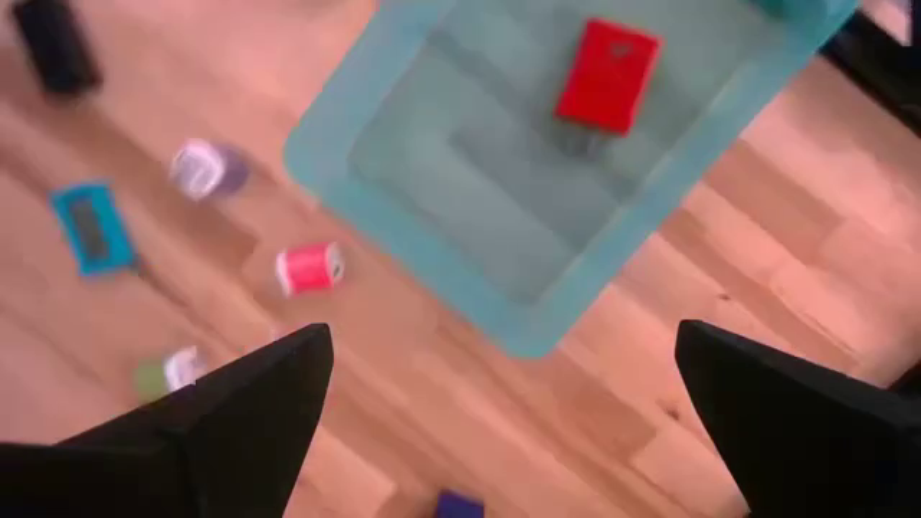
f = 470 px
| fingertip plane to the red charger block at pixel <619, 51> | 19.9 cm. |
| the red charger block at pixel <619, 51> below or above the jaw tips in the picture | Above. |
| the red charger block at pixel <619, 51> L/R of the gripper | Right. |
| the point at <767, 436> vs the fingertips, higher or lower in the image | Lower. |
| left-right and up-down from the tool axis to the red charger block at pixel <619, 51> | 7.6 cm to the right and 7.4 cm up. |
